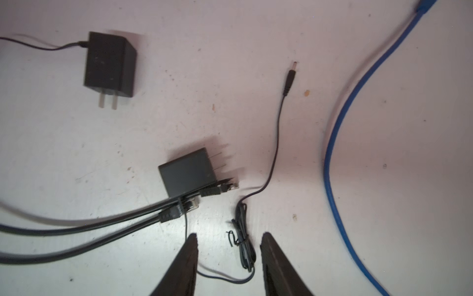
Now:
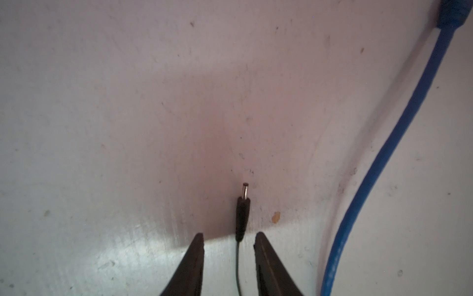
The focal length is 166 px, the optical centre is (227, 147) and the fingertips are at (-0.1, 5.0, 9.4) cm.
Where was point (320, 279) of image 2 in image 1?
[327, 145]
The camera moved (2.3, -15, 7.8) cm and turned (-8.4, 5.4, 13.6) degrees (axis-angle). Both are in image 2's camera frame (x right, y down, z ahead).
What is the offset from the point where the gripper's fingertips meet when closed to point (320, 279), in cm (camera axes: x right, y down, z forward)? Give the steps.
Match in image 1: (327, 145)
Lens distortion: small
Corrected for the turn = (327, 145) rotated by (8.4, -5.4, -13.6) degrees = (303, 100)
Parallax in y = 100 − 279 = -179 px
Pixels from centre = 100 − 147 = -47 px
Depth = (focal length × move down − pixels from centre × move ahead) / parallax = (166 × (-15) − (-47) × 7.8) / (-179) = (-2490 − (-366.6)) / (-179) = -2123.4 / (-179) = 11.9 cm
Right of the camera ≈ 6.8 cm
Down from the camera ≈ 8.9 cm
From the fingertips = (right, down, depth) − fingertips = (6.8, 8.9, 11.9) − (-0.1, 5.0, 9.4) = (6.9, 3.9, 2.5) cm
Between the fingers? no
